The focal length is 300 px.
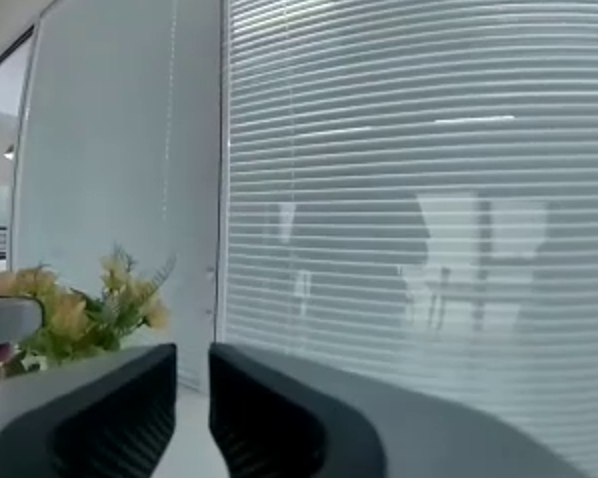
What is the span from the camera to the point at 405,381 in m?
0.561

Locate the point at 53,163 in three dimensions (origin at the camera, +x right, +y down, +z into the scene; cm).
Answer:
(-88.4, -26.4, 83.5)

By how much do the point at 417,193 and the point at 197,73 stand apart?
22.98 inches

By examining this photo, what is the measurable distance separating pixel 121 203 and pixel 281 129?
19.76 inches

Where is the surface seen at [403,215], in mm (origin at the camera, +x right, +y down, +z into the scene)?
(186, -40, 551)

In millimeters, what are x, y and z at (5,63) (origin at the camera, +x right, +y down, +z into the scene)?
(-1771, -1084, 1090)

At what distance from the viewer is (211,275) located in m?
0.670

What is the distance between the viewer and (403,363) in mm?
561

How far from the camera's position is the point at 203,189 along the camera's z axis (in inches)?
26.44

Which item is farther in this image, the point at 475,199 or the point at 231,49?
the point at 231,49

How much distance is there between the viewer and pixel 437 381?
0.542m

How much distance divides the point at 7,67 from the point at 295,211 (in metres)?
2.053

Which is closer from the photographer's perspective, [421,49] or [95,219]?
[421,49]

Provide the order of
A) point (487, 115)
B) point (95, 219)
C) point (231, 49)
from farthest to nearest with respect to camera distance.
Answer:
point (95, 219)
point (231, 49)
point (487, 115)

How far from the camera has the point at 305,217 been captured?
0.605m

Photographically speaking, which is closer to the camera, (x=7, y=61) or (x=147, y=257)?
(x=147, y=257)

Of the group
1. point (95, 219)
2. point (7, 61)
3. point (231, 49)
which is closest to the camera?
point (231, 49)

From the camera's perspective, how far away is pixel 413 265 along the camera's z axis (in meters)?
0.550

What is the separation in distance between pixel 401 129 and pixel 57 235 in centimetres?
109.0

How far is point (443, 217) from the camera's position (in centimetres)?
53.1

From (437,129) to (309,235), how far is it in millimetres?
305

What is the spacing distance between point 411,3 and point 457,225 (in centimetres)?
43.7

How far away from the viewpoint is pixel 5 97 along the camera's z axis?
113.7cm
